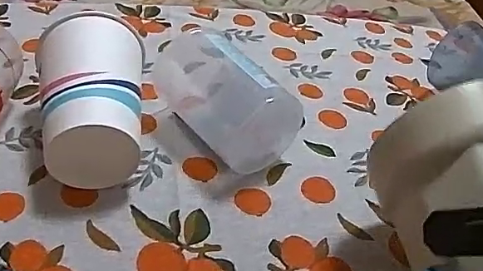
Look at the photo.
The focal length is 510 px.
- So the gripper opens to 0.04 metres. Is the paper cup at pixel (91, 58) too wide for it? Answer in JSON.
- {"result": true}
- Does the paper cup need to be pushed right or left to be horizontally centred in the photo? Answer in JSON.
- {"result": "right"}
